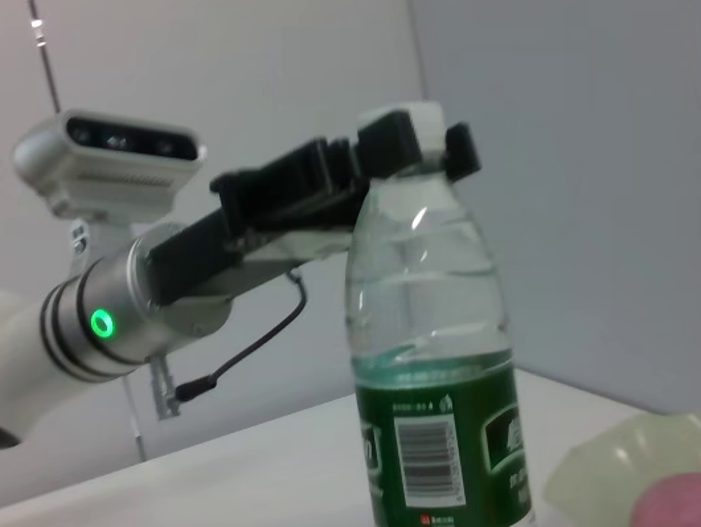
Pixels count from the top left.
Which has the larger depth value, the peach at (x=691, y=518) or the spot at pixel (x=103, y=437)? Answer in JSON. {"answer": "spot at pixel (x=103, y=437)"}
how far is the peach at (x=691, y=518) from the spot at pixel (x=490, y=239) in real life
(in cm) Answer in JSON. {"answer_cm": 46.1}
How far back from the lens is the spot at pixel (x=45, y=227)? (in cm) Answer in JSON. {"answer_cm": 75.2}
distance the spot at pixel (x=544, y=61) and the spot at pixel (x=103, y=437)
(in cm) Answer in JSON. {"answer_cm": 54.0}
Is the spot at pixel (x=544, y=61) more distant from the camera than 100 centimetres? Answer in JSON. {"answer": false}
